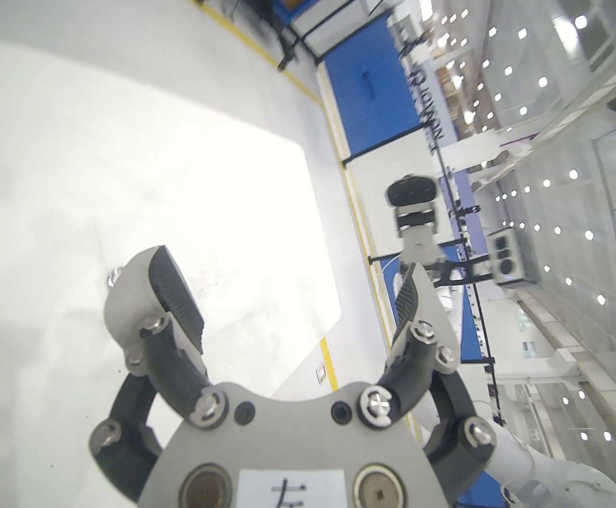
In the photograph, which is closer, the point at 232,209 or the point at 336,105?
the point at 232,209

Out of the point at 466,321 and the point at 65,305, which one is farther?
the point at 466,321

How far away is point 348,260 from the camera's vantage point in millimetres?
2902

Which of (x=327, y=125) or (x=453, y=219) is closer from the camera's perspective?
(x=453, y=219)

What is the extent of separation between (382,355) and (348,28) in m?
4.540

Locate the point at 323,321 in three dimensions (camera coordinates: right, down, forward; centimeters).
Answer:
(7.1, 20.0, 70.3)

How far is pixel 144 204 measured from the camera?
320mm

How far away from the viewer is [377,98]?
9.775 ft

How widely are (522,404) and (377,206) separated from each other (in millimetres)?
5241

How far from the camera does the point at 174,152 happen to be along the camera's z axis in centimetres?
37.3

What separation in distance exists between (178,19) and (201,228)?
1.752 m

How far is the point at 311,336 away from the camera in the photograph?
636 millimetres

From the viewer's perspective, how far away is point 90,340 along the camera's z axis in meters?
0.246

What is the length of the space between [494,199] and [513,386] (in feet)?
15.051

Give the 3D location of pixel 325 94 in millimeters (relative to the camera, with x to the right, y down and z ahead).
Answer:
(363, -2327, 3250)

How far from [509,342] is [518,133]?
4.566 m

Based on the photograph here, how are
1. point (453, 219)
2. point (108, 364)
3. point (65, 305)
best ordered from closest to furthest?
point (65, 305) < point (108, 364) < point (453, 219)

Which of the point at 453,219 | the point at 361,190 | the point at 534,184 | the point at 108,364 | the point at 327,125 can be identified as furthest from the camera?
the point at 534,184

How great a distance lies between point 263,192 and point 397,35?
3675 mm

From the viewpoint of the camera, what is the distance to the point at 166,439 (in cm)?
29.3

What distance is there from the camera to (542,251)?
526.9 cm

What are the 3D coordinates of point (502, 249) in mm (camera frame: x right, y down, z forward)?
(238, -7, 260)

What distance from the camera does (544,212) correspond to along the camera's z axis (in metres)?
5.042
